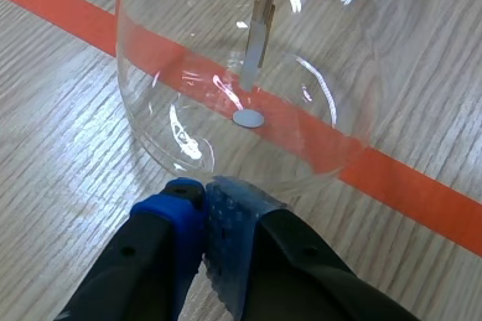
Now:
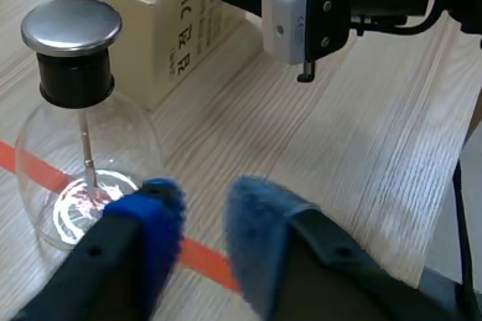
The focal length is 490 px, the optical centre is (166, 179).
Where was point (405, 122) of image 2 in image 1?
out of view
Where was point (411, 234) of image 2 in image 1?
out of view
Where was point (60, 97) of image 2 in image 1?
out of view
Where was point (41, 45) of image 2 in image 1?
out of view
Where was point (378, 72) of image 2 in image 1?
out of view
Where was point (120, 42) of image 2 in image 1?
out of view
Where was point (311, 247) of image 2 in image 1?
on the gripper
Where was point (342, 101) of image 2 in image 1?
out of view
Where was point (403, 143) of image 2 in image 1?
out of view
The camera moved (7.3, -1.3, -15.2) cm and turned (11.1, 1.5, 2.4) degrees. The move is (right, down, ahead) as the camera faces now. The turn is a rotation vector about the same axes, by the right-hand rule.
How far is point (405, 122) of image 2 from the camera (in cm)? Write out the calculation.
In image 1: out of view, so can't triangulate
Depth: about 40.9 cm
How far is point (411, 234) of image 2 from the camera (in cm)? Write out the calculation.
In image 1: out of view, so can't triangulate
Depth: about 33.8 cm
